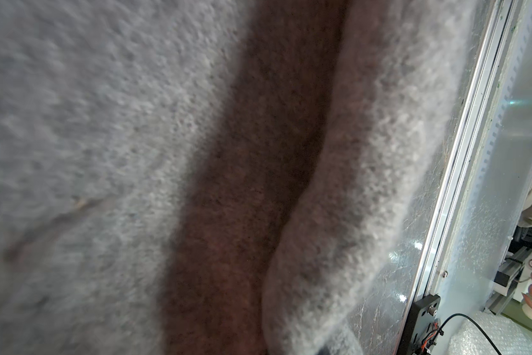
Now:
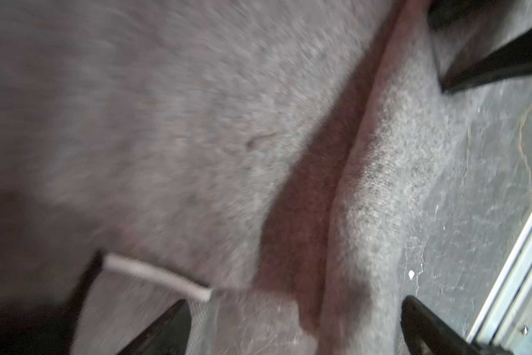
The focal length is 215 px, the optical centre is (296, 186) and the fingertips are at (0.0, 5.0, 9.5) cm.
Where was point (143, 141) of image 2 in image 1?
out of view
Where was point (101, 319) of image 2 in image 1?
out of view
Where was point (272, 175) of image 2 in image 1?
[125, 277]
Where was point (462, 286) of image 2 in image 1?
[401, 265]
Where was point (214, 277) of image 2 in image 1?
out of view
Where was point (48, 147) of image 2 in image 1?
out of view
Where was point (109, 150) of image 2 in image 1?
out of view
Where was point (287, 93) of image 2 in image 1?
[90, 104]
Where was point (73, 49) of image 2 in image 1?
out of view
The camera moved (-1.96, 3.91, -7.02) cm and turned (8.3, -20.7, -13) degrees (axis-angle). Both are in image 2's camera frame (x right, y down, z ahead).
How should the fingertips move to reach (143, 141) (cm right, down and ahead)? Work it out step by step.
Match in image 1: out of view, so can't triangulate
Estimated depth ≈ 13.7 cm
Right of the camera ≈ -9.8 cm
Down from the camera ≈ -2.7 cm
Offset = (right, down, depth) - fingertips = (-9.8, -2.7, 13.7) - (0.0, 5.0, 9.5) = (-9.8, -7.7, 4.2) cm
Would the fingertips close on that exact spot? no
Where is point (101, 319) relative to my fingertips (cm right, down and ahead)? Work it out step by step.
Match in image 1: out of view, so can't triangulate
Estimated depth ≈ 15.6 cm
Right of the camera ≈ -14.2 cm
Down from the camera ≈ 9.1 cm
Offset = (right, down, depth) - fingertips = (-14.2, 9.1, 15.6) - (0.0, 5.0, 9.5) = (-14.2, 4.1, 6.1) cm
Would the fingertips close on that exact spot? no
